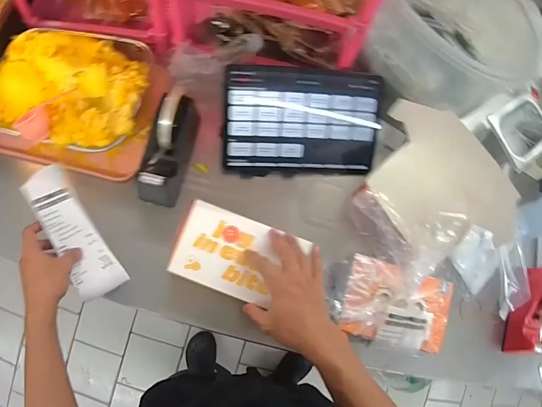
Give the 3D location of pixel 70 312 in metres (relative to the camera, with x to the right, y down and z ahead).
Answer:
(-0.730, 0.412, 1.277)

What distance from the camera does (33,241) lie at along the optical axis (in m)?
0.47

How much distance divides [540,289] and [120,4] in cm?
91.1

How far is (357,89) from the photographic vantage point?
22.74 inches

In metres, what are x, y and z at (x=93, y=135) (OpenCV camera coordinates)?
(-0.261, -0.104, 0.536)

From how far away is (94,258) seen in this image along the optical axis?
0.54 meters

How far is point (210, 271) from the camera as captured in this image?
0.52 metres

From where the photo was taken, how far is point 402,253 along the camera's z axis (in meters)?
0.53

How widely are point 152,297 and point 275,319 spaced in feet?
0.69

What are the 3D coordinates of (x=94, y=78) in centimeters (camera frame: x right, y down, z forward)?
(-26.1, -19.4, 52.9)

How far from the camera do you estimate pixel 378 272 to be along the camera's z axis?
1.776 ft

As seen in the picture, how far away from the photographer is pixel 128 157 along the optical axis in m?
0.60

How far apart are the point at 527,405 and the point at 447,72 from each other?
1762mm

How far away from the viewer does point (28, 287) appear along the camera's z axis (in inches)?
16.58

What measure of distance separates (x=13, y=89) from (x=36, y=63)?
5.8cm

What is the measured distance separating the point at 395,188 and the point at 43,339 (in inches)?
20.57

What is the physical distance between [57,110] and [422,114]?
1.794 feet

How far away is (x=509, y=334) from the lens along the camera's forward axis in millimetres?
605
